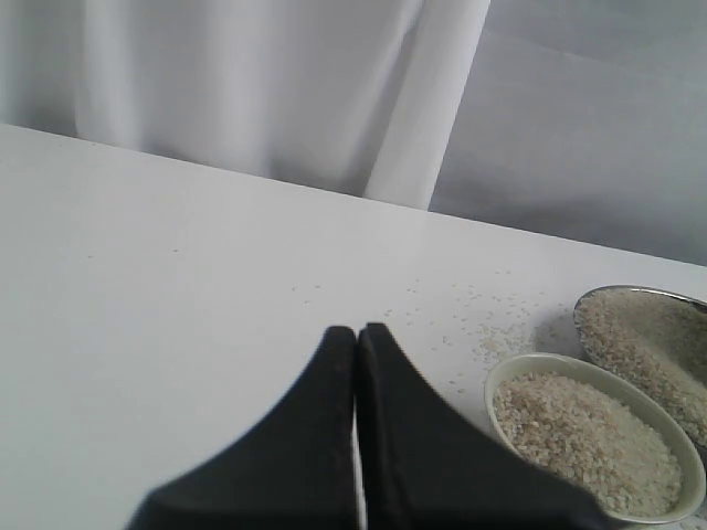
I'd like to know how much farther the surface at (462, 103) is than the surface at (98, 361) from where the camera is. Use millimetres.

290 millimetres

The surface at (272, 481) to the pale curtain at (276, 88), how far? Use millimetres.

644 millimetres

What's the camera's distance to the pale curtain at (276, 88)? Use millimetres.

662 millimetres

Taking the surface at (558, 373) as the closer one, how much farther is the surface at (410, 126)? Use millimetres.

260 millimetres

